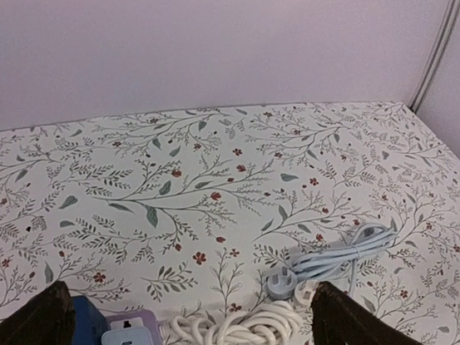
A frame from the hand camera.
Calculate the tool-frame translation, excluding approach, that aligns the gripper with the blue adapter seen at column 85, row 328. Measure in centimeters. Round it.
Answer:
Left by 9 centimeters; down by 12 centimeters
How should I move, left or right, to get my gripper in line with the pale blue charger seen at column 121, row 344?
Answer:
Left
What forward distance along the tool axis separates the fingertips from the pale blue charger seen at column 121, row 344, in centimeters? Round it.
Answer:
5 centimeters
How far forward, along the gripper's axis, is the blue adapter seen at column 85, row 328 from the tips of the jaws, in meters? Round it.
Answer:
0.05 meters
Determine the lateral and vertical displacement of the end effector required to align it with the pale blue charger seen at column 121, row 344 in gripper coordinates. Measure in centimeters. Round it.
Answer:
Left by 6 centimeters; down by 14 centimeters
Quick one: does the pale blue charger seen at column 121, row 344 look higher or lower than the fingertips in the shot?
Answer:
Lower
